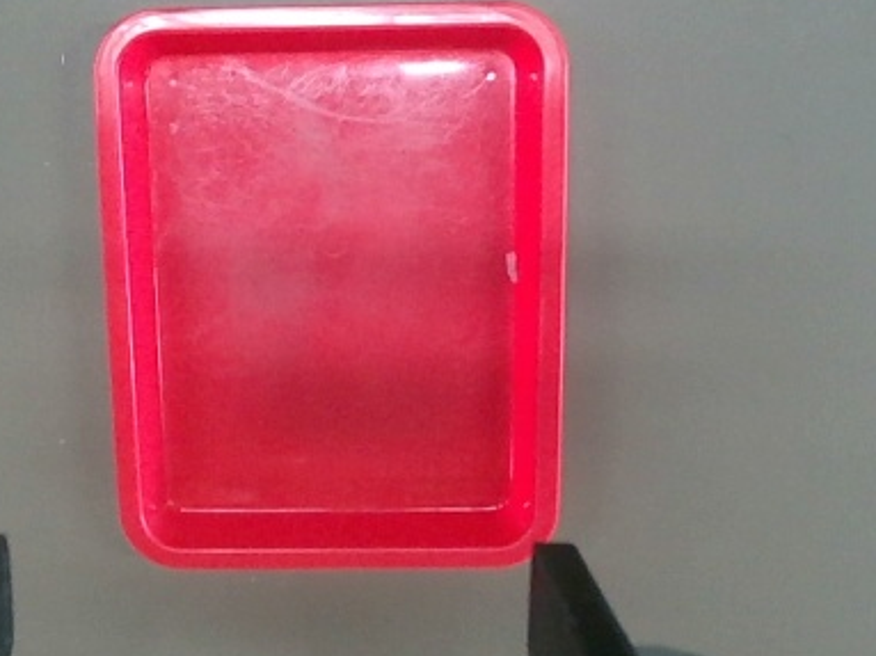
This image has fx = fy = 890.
Input: Looking at the gripper, is the tray at (335, 179) off to its left or its right?
Output: right
Input: What's the along-axis gap between the gripper tips and the tray at (335, 179) in millimeters? Just the number.
Output: 377
Input: Teleop question: on the wrist feed, do I drive up or down to aim at the tray at (335, 179)?
Output: up
